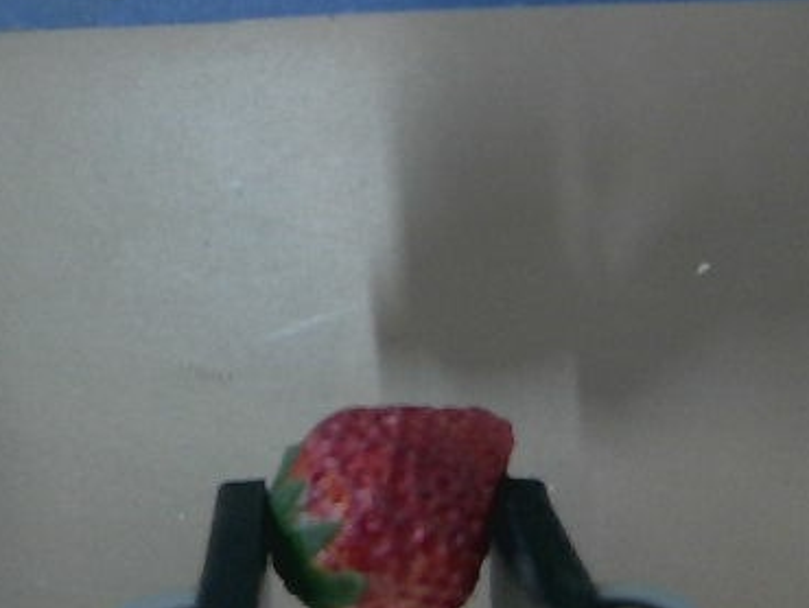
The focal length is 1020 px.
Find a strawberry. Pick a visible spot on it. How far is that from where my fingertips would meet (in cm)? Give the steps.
Where the fingertips would meet: pixel (379, 544), depth ≈ 16.0 cm
Strawberry: pixel (383, 497), depth ≈ 14.1 cm
Ahead = object depth − fingertip depth = 14.1 − 16.0 = -1.9 cm
Right of the fingertips ≈ -0.1 cm
Down from the fingertips ≈ -1.3 cm
Total distance = √(ahead² + right² + down²) = √((-1.9)² + (-0.1)² + (-1.3)²) = 2.3 cm
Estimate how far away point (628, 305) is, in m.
0.170
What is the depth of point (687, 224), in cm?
16.4
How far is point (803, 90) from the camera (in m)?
0.154
